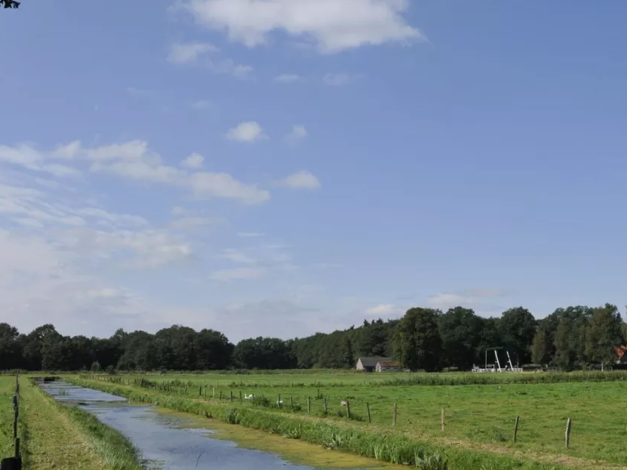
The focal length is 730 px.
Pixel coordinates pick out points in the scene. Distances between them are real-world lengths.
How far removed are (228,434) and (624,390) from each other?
130ft

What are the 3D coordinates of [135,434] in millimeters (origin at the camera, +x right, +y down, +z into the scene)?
(-9720, 11135, 43492)

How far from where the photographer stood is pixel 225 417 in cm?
5290

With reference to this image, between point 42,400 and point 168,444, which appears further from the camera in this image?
point 42,400

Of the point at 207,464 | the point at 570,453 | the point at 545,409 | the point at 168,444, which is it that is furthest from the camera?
the point at 545,409

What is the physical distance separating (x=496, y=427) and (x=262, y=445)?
11793mm

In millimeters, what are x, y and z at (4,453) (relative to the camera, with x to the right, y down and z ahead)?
(-10301, 7370, 27020)

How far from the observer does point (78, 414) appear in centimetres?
5125

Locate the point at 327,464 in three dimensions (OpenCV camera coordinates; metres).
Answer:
(0.67, 9.30, 30.49)

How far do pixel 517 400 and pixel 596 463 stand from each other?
34794mm

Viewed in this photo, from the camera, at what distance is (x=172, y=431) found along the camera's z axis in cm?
4588

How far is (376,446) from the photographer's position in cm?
3179

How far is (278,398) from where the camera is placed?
197ft

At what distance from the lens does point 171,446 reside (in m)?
38.1

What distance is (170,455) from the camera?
34.3 m

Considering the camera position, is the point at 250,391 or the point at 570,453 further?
the point at 250,391

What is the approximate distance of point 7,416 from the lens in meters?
48.1

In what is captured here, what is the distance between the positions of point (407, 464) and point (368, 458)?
2610 mm

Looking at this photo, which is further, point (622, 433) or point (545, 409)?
point (545, 409)

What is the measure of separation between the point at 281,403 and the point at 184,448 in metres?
18.2

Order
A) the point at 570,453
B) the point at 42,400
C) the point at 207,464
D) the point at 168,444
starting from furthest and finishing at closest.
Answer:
the point at 42,400 > the point at 168,444 > the point at 207,464 > the point at 570,453

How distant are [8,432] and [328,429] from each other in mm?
14464

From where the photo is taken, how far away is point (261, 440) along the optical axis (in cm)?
3997
